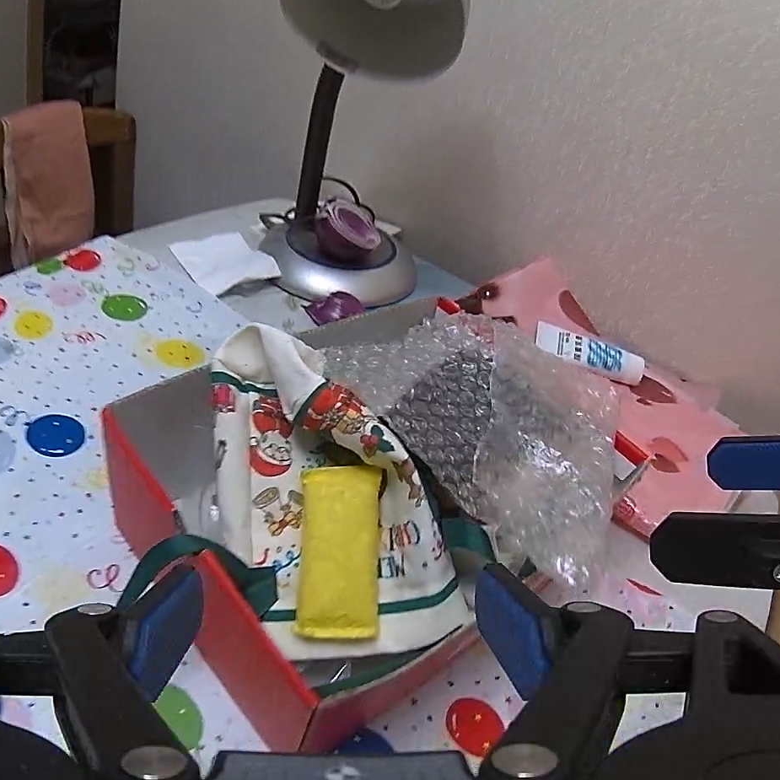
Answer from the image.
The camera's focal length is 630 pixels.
<question>Is the width of the yellow sponge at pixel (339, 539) greater than 20 mm?</question>
<answer>Yes.</answer>
<question>Horizontal direction for moving the red cardboard box at pixel (157, 432) to the yellow sponge? (left/right)</question>
<answer>Right.</answer>
